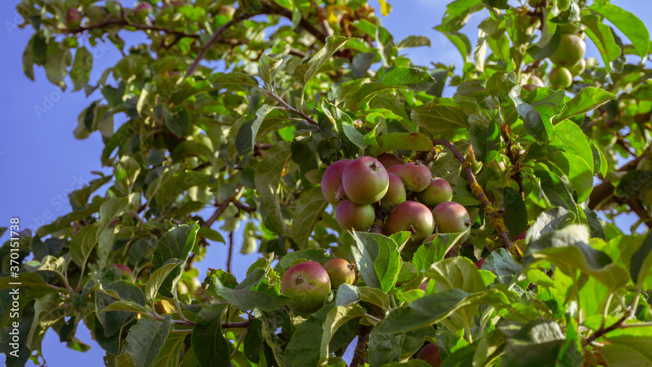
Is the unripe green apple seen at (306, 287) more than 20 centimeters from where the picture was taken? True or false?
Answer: true
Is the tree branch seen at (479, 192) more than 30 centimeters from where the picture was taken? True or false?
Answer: true
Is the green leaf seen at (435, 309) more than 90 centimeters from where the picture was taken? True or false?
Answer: false
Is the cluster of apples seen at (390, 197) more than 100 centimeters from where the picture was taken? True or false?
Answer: false
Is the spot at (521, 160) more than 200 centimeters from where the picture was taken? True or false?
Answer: false
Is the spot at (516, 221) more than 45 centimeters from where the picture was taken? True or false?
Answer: true
